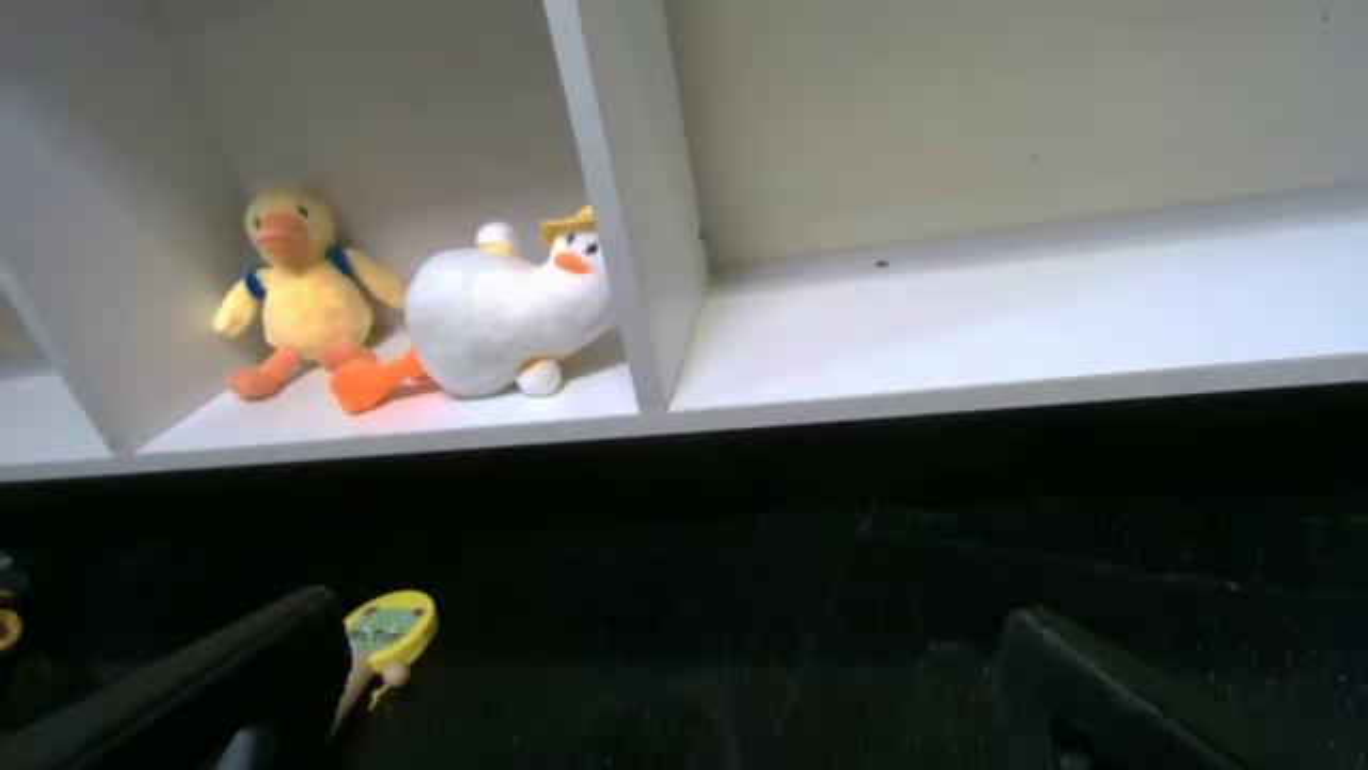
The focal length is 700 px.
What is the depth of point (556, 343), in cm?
34.9
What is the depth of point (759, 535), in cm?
36.7
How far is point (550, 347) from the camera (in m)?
0.350
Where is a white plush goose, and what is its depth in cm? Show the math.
Pixel: (503, 319)
Opposite edges: (456, 250), (479, 394)
Apparent span = sqrt((479 - 456)^2 + (394 - 250)^2) = 146 px
Physical span ≈ 7.4 cm
Depth = focal length * physical span / apparent span = 700 * 7.4 / 146 = 35.5 cm
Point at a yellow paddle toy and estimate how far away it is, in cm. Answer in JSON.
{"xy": [387, 634], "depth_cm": 33.4}
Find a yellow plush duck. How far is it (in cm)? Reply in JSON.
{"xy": [306, 296], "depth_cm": 43.8}
